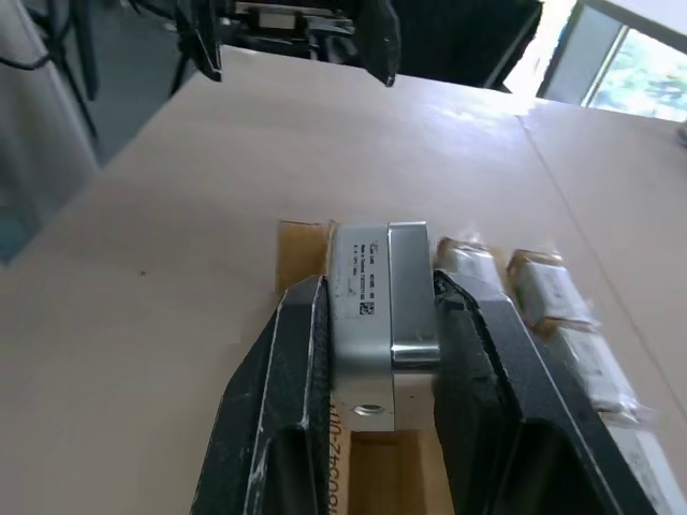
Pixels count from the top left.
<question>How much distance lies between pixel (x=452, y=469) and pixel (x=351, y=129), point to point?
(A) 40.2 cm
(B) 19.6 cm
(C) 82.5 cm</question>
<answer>(A) 40.2 cm</answer>
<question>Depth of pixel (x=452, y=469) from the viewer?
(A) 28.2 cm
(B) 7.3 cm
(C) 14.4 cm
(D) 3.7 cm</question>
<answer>(B) 7.3 cm</answer>
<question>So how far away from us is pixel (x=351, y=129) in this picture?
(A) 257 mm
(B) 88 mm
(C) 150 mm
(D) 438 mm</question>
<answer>(D) 438 mm</answer>
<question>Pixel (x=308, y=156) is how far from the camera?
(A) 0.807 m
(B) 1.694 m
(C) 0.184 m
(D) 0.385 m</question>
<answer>(D) 0.385 m</answer>
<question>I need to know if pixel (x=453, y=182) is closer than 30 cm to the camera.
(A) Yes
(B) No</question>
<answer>(B) No</answer>
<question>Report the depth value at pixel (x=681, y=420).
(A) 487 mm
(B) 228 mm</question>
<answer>(B) 228 mm</answer>
